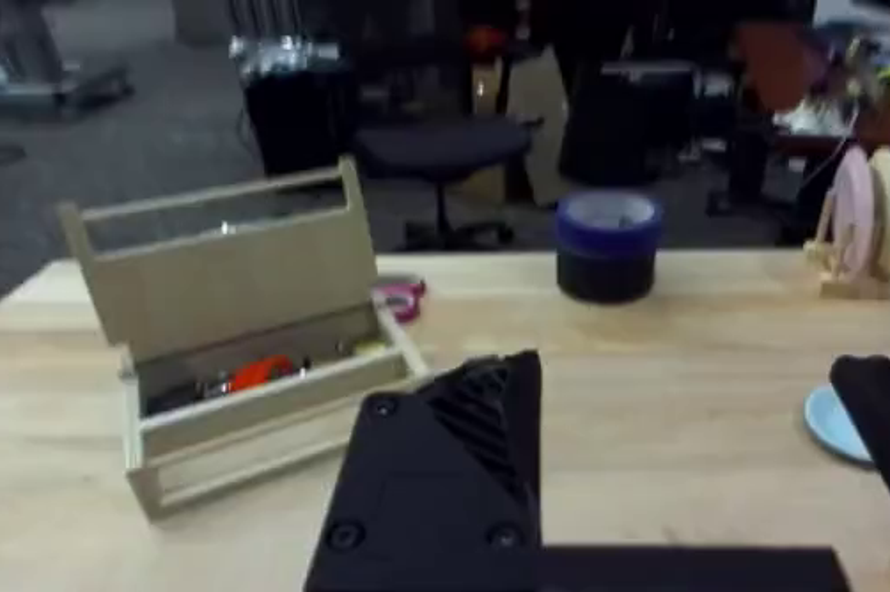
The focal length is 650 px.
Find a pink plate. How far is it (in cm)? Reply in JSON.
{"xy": [853, 186], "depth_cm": 56.1}
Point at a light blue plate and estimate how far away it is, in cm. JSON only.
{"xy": [834, 431], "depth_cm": 44.0}
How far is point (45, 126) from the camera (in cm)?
420.4
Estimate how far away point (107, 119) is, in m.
4.311
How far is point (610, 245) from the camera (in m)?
0.558
